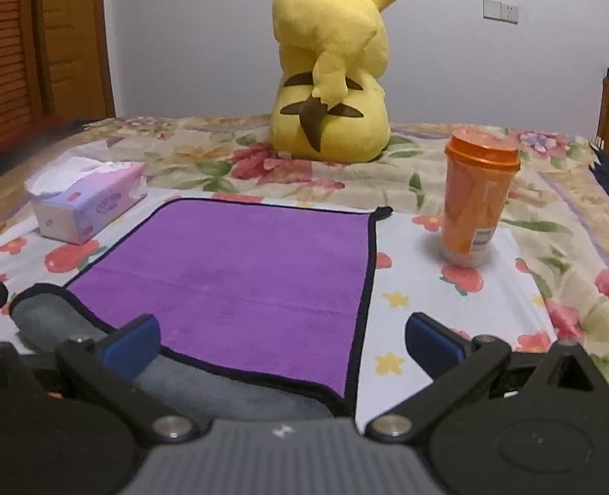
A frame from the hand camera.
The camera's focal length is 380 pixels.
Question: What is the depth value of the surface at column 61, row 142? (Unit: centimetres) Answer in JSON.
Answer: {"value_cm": 76.0}

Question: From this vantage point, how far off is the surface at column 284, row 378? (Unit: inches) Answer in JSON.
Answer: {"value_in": 9.0}

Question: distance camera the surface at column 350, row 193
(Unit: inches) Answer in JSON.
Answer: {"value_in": 22.9}

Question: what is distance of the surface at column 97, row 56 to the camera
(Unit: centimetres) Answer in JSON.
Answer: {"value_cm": 155.6}

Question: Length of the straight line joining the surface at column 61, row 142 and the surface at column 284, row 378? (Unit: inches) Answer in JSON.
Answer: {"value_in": 34.0}

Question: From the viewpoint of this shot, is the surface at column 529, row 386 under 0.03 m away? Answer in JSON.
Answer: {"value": false}

